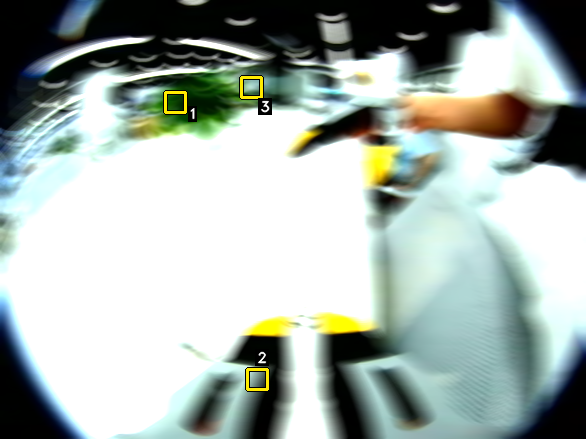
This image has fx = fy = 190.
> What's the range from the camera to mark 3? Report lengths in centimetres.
436.0
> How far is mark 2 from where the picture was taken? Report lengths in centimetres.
5.0
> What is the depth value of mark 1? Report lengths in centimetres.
41.7
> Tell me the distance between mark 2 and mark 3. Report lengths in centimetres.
595.8
